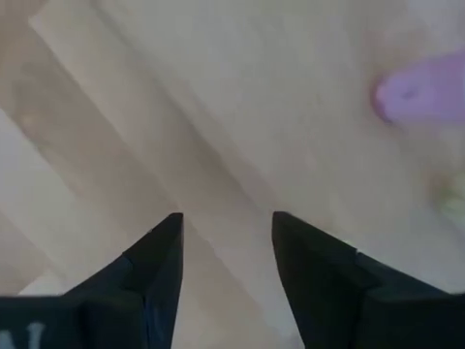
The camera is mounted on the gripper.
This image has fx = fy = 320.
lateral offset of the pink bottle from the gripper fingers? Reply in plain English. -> It comes to 6.5 cm right.
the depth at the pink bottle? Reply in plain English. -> It's about 9.2 cm away.
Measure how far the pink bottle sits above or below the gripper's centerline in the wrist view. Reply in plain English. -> Estimate: 4.7 cm up.
